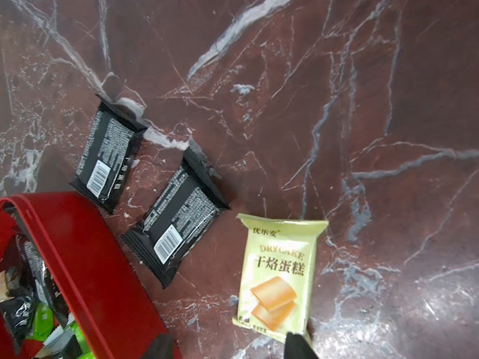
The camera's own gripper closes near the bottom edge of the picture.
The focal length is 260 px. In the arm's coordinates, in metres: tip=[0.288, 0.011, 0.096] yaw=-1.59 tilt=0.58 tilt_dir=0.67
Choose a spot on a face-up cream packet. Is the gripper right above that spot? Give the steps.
Face-up cream packet: at (279, 276)
Spot straight below the gripper: (272, 284)
Offset right in the picture ≈ 0.005 m
Offset up in the picture ≈ 0.006 m
Picture right, in the arm's axes = (cos(yaw), sin(yaw)) = (cos(-1.59), sin(-1.59)) = (-0.019, -1.000)
Picture up, in the arm's axes = (-sin(yaw), cos(yaw)) = (1.000, -0.019)
Move = offset right × picture right + offset up × picture up = 0.005 × (-0.019, -1.000) + 0.006 × (1.000, -0.019) = (0.006, -0.005) m
Target = tip + move = (0.288, 0.011) + (0.006, -0.005) = (0.294, 0.006) m
Length of the move = √(0.006² + (-0.005)²) = 0.008 m
Lined up (within 0.02 m)? 0.008 < 0.02, so yes
